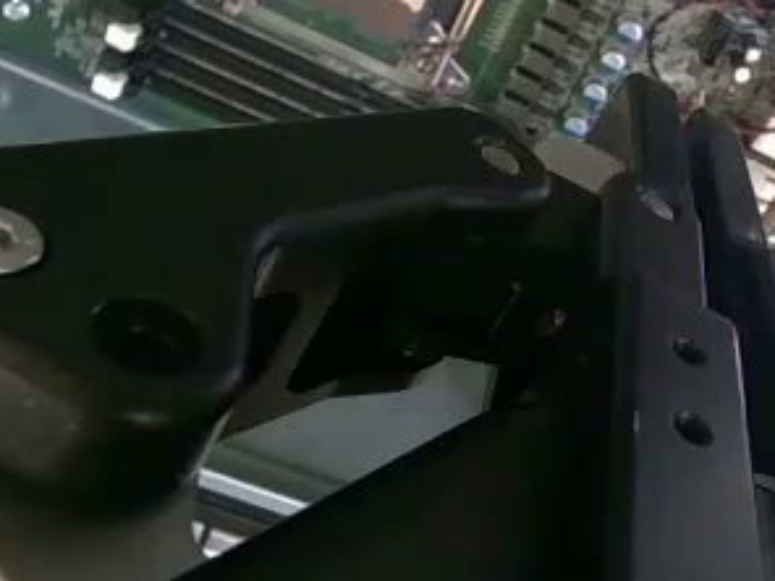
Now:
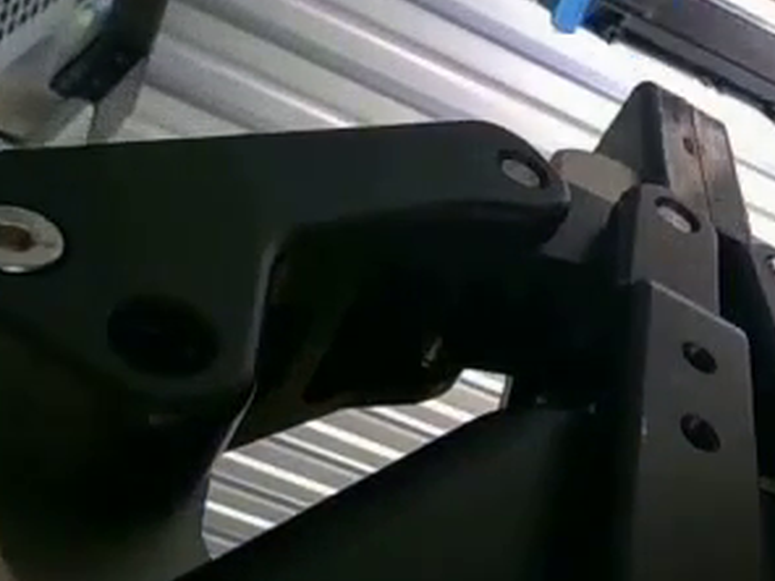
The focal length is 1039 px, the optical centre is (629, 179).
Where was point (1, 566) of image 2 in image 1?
on the gripper
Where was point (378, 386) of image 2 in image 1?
on the gripper
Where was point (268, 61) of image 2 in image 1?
out of view
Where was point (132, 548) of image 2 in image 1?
on the gripper
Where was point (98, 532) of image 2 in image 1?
on the gripper
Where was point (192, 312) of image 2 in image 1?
on the gripper
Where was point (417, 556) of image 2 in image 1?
on the gripper
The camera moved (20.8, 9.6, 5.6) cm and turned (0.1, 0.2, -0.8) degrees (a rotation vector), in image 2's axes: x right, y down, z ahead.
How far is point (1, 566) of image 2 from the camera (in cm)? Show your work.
In image 1: it moves with the camera, so can't triangulate
Depth ≈ 6.2 cm
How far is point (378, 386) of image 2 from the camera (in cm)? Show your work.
In image 1: it moves with the camera, so can't triangulate
Depth ≈ 10.1 cm
